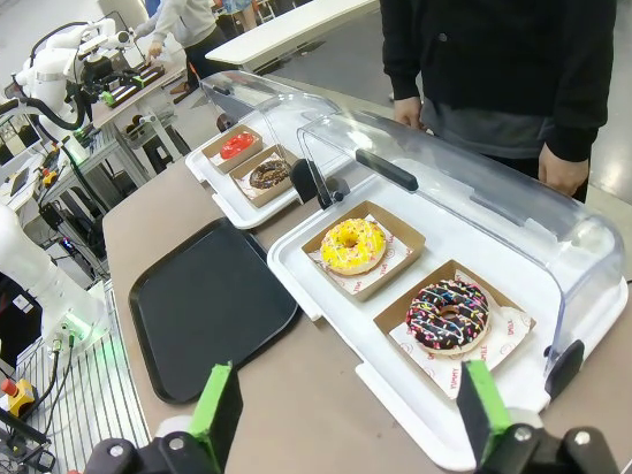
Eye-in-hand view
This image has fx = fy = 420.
Q: Give me the range from the camera to point [534, 190]. Use millimetres.
A: 338
Q: Need depth of point [458, 82] from the camera. Use millimetres.
A: 655
Q: What distance separates point [459, 198] from the camera in millimetres?
A: 358
Q: Measure the straight-line distance from point [423, 290] to point [534, 190]. Use millimetres.
A: 188
Q: Tell me how far into the scene point [71, 146] sits, measured from the camera. Use millimetres.
A: 1998
Q: How far into the scene is point [423, 290], counting from the camera in millimetres?
A: 476
Q: Please determine how far apart point [504, 288] and point [458, 82] are. Use millimetres.
A: 380
Q: From where the camera stands, is point [504, 288] or point [83, 366] closer?
A: point [504, 288]
